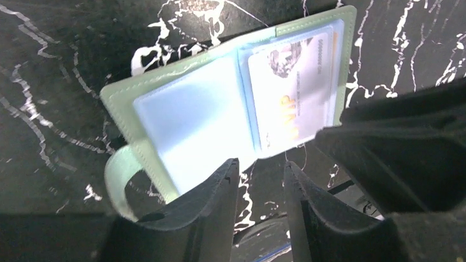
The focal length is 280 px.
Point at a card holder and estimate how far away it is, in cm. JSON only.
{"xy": [194, 110], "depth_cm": 16.4}
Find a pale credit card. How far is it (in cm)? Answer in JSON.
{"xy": [290, 65], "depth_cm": 17.2}
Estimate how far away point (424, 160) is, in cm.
12.5
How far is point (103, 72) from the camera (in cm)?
13.9
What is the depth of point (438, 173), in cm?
12.2
